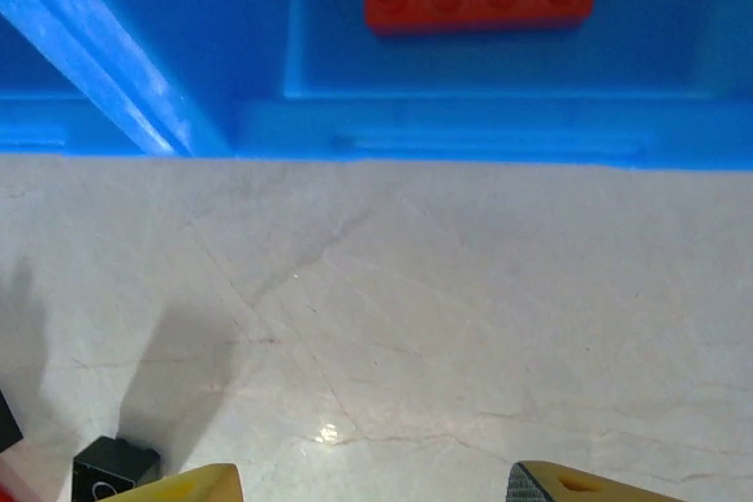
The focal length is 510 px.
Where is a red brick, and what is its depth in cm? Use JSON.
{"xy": [477, 5], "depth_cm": 14.6}
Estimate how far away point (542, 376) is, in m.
0.195
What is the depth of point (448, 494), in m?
0.219
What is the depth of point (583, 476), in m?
0.082
